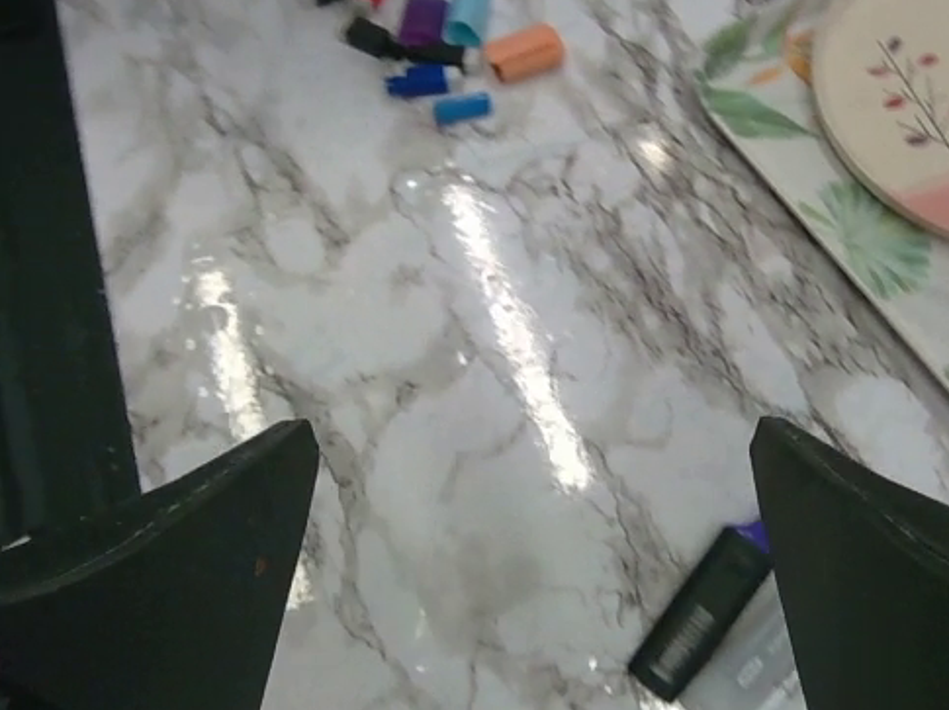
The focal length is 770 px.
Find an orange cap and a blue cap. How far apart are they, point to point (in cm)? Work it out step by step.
Orange cap: pixel (529, 51), depth ≈ 41.8 cm
Blue cap: pixel (468, 6), depth ≈ 42.4 cm
Difference in the image plane ≈ 4.4 cm
Depth difference = 42.4 − 41.8 = 0.6 cm
Distance = √(difference in the image plane² + depth difference²) = √(4.4² + 0.6²) = 4.4 cm
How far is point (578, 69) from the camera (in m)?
0.437
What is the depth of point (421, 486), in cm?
34.5
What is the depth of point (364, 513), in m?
0.339
